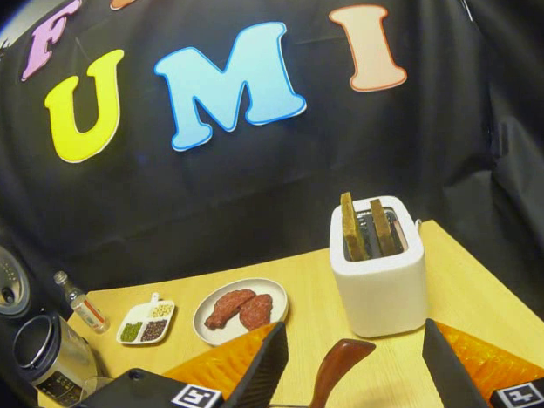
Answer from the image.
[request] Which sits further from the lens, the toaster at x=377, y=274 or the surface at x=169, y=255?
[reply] The surface at x=169, y=255.
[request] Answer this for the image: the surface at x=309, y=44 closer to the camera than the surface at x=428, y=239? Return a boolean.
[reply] False
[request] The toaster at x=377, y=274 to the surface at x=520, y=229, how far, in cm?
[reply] 57.7 cm.
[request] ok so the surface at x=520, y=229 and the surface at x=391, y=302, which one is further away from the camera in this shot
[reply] The surface at x=520, y=229.
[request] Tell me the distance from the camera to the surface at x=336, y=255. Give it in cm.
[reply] 33.2 cm.
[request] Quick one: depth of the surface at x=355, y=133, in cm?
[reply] 66.8 cm.
